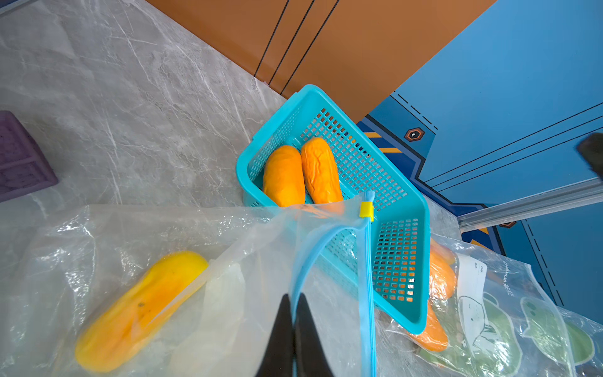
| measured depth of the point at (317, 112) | 42 cm |
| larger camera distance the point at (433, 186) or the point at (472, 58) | the point at (433, 186) |
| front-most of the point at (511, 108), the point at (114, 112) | the point at (114, 112) |
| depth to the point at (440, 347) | 36 cm |
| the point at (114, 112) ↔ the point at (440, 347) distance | 62 cm |
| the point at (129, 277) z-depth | 23 cm |
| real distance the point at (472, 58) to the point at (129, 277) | 63 cm |
